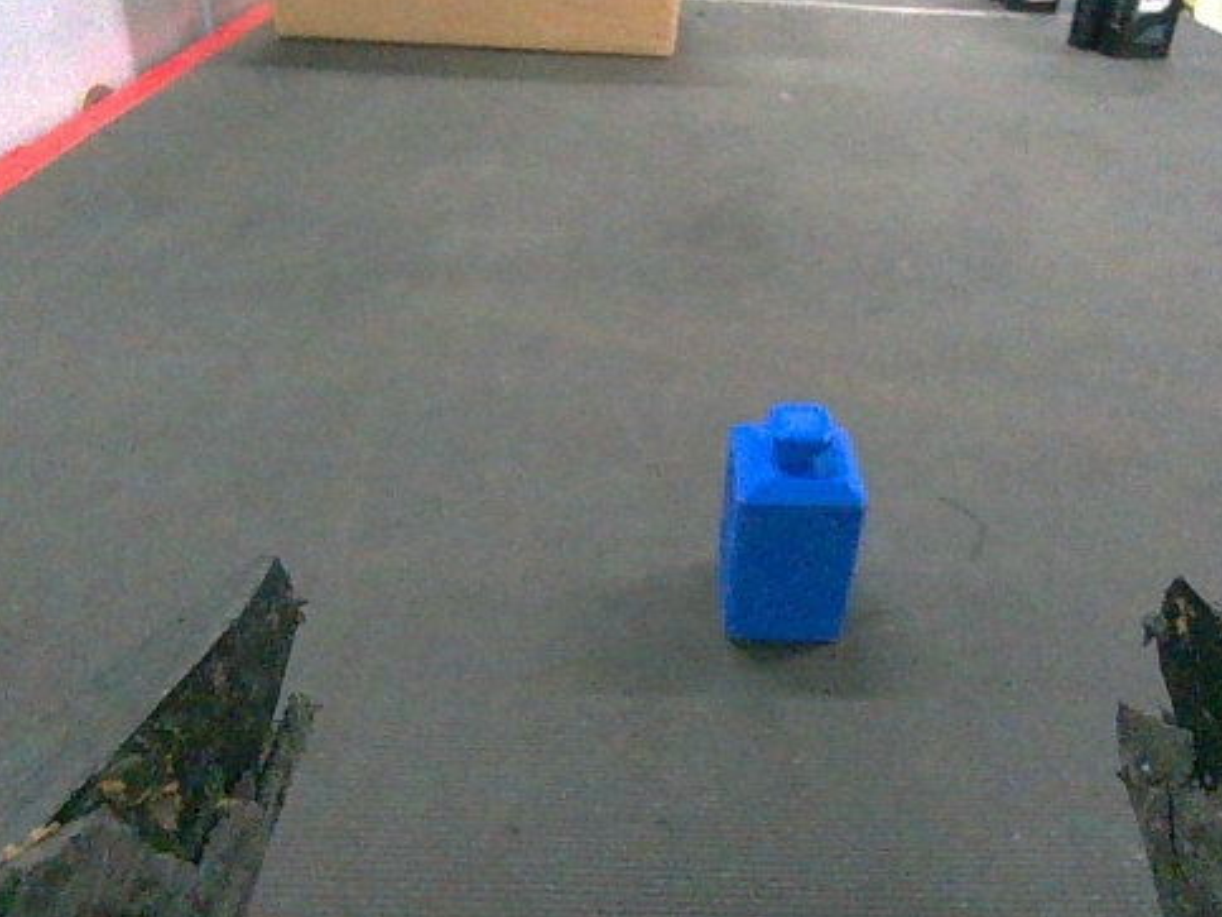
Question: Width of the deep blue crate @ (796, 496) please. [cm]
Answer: ~4.9 cm

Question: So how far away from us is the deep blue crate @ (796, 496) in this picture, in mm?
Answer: ~358 mm

